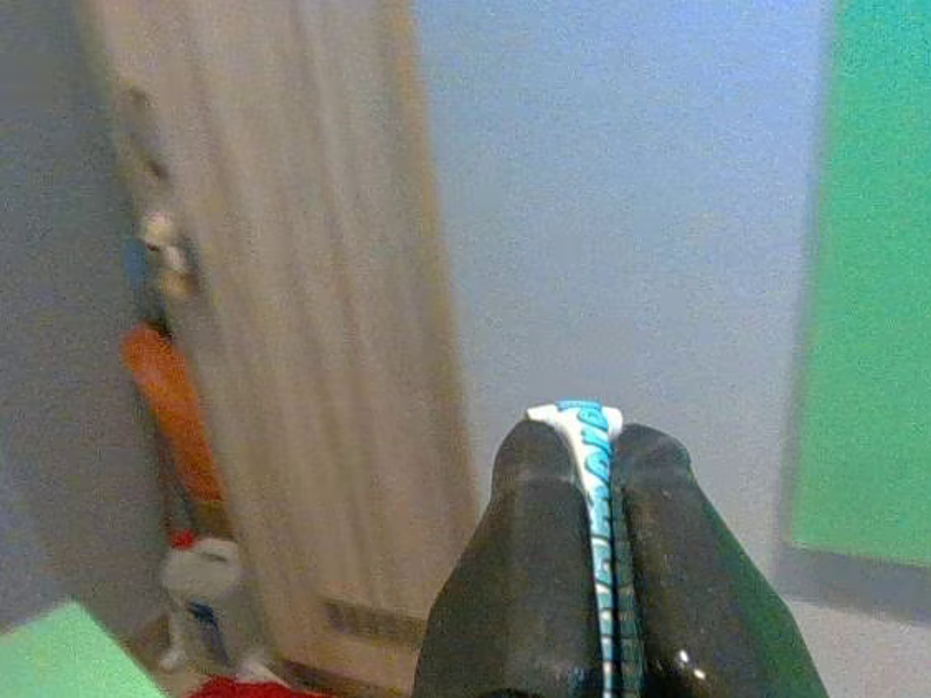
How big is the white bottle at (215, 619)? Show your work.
True size ≈ 20.4 cm
Endpoints: (193, 543), (232, 674)
Size in the image = √((232 - 193)² + (674 - 543)²) = 137 px
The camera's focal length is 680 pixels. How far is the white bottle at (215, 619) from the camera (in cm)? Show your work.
Depth = focal length × true size / size in the image = 680 × 20.4 / 137 = 101.3 cm
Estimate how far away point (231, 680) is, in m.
1.000
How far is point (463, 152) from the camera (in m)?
0.446
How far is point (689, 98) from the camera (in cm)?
37.8
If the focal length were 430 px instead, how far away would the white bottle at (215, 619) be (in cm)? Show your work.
Depth = focal length × true size / size in the image = 430 × 20.4 / 137 = 64.0 cm
